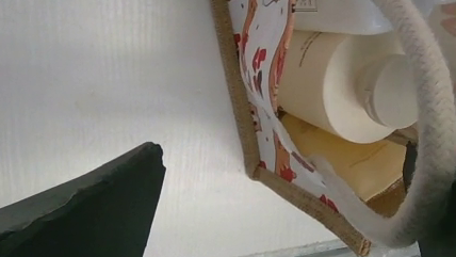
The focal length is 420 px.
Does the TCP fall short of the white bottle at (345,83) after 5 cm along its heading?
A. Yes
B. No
A.
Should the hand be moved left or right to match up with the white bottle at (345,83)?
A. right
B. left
A.
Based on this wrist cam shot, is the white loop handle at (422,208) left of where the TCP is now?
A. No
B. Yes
A.
